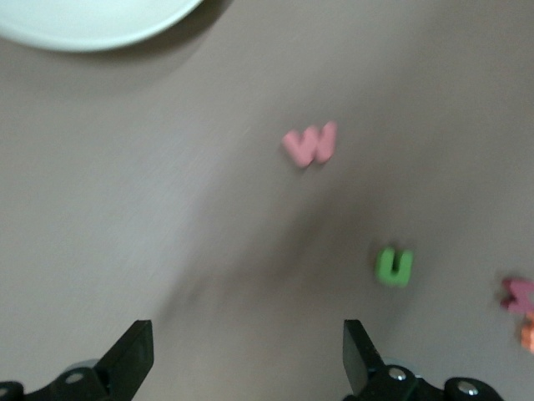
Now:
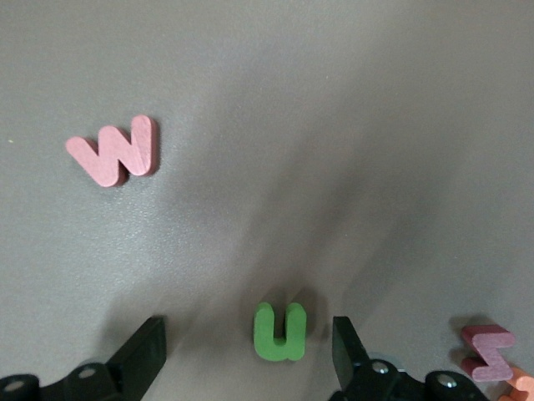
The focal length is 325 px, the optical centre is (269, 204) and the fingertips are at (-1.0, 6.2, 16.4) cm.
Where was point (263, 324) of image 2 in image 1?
[386, 260]
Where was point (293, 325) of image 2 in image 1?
[404, 263]
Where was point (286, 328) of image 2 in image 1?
[400, 264]
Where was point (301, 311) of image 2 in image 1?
[410, 254]
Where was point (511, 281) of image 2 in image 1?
out of view
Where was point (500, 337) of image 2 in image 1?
[528, 285]
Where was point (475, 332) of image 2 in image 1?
[512, 281]
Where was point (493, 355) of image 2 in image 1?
[523, 296]
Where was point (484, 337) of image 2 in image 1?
[517, 285]
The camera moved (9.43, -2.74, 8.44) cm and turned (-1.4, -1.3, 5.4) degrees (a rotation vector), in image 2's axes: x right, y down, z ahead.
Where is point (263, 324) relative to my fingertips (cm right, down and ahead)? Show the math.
In image 1: (386, 260)
Lens distortion: small
Without the rotation = (386, 260) rotated by (1.4, 1.3, -5.4) degrees = (398, 241)
Shift in x = 398 - 263 = 135 px
Pixels from centre = 398 - 269 = 129 px
Depth = (focal length * move right - pixels from centre * move ahead) / shift = (325 * 9.43 - 129 * 8.44) / 135 = (3064.75 - 1088.76) / 135 = 1975.99 / 135 = 14.6 cm
Right of the camera = (x - centre x) * depth / focal length = (263 - 269) * 14.6 / 325 = -0.3 cm
Down from the camera = (y - centre y) * depth / focal length = (324 - 204) * 14.6 / 325 = 5.4 cm
Offset = (right, down, depth) - fingertips = (-0.3, 5.4, 14.6) - (-1.0, 6.2, 16.4) = (0.7, -0.8, -1.8) cm
Is that point where the fingertips would close? yes
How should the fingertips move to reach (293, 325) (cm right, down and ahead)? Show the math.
In image 1: (404, 263)
Lens distortion: small
Without the rotation = (404, 263) rotated by (1.4, 1.3, -5.4) degrees = (417, 242)
Shift in x = 417 - 293 = 124 px
Pixels from centre = 417 - 269 = 148 px
Depth = (focal length * move right - pixels from centre * move ahead) / shift = (325 * 9.43 - 148 * 8.44) / 124 = (3064.75 - 1249.12) / 124 = 1815.63 / 124 = 14.6 cm
Right of the camera = (x - centre x) * depth / focal length = (293 - 269) * 14.6 / 325 = 1.1 cm
Down from the camera = (y - centre y) * depth / focal length = (325 - 204) * 14.6 / 325 = 5.4 cm
Offset = (right, down, depth) - fingertips = (1.1, 5.4, 14.6) - (-1.0, 6.2, 16.4) = (2.1, -0.8, -1.8) cm
Is that point where the fingertips would close? maybe
